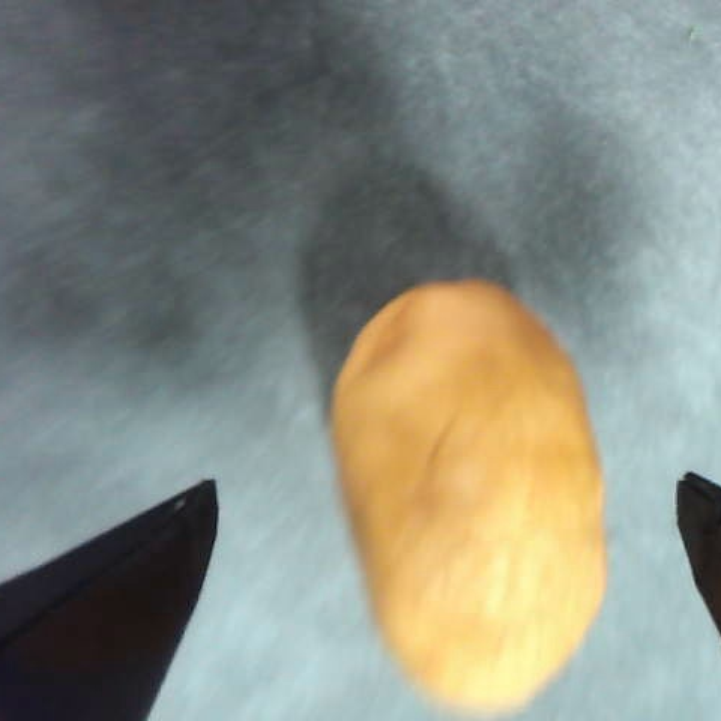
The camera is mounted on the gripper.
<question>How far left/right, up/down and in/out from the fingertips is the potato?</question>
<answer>right: 0.004 metres, up: 0.011 metres, back: 0.002 metres</answer>
